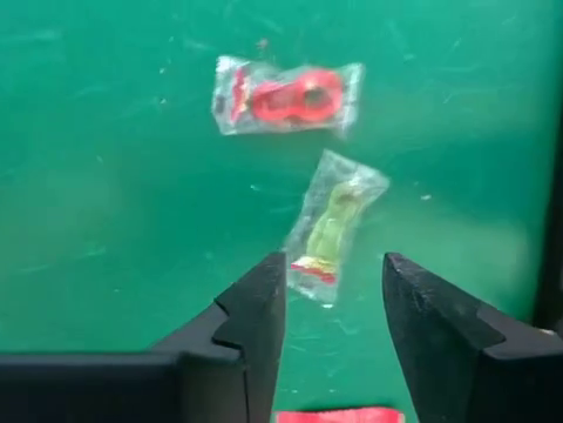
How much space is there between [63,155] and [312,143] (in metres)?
0.12

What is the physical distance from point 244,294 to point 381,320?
0.535 feet

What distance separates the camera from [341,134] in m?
0.20

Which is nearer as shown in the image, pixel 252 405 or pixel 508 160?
pixel 252 405

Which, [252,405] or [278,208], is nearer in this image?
[252,405]

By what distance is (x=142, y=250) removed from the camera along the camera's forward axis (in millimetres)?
201

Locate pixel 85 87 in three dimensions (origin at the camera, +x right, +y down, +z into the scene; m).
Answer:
(-0.093, -0.059, 0.188)

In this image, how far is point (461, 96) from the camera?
0.21 m

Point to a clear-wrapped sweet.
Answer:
(333,226)

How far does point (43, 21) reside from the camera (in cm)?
18.2

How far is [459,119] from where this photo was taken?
0.686 feet

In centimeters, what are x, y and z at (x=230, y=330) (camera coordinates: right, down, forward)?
(-0.8, 2.0, 6.4)

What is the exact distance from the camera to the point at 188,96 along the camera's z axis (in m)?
0.19

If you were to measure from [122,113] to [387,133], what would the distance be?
5.37 inches

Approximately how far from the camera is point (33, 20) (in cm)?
18.2

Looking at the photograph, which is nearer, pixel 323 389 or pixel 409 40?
pixel 409 40

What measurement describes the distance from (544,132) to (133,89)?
0.756 ft

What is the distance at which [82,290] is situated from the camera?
20.1 cm
